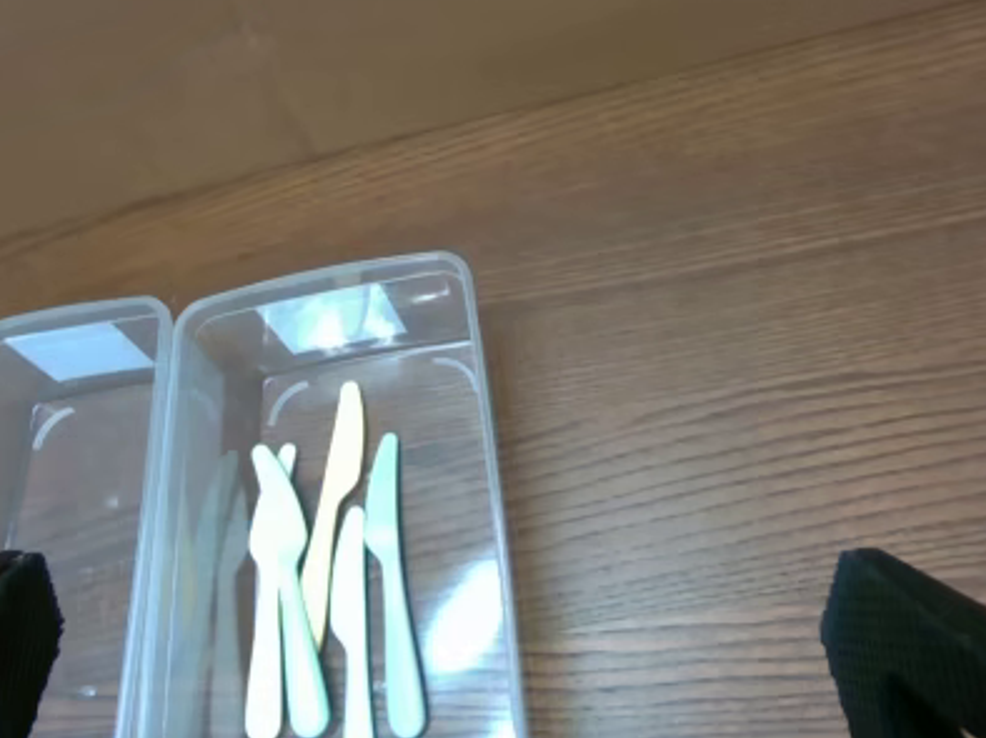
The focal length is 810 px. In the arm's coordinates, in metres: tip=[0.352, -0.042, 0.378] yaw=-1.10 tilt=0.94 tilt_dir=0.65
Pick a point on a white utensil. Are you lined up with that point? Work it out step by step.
White utensil: pixel (401, 666)
Spot straight below the gripper: (610, 691)
Offset right in the picture ≈ -0.112 m
Offset up in the picture ≈ 0.013 m
Picture right, in the arm's axes = (cos(yaw), sin(yaw)) = (cos(-1.10), sin(-1.10)) = (0.454, -0.891)
Picture up, in the arm's axes = (-sin(yaw), cos(yaw)) = (0.891, 0.454)
Move = offset right × picture right + offset up × picture up = -0.112 × (0.454, -0.891) + 0.013 × (0.891, 0.454) = (-0.039, 0.106) m
Target = tip + move = (0.352, -0.042) + (-0.039, 0.106) = (0.313, 0.064) m
Distance to move = √((-0.039)² + 0.106²) = 0.113 m
Lined up (within 0.02 m)? 0.113 ≥ 0.02, so no
